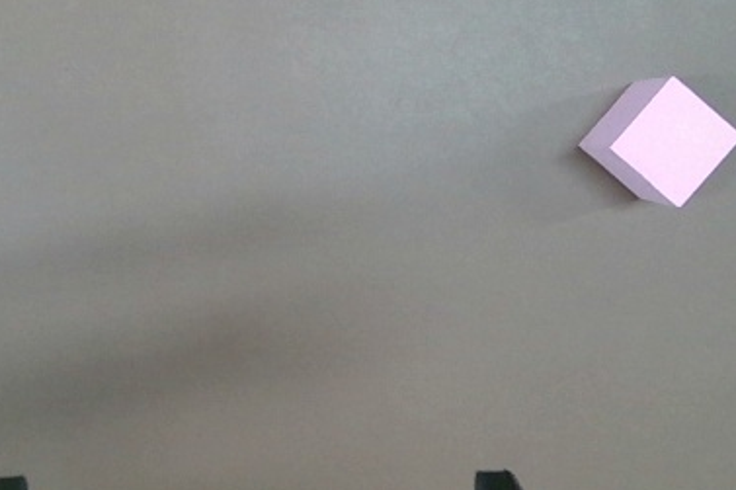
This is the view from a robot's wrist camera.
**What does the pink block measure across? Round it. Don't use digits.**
Eight centimetres.

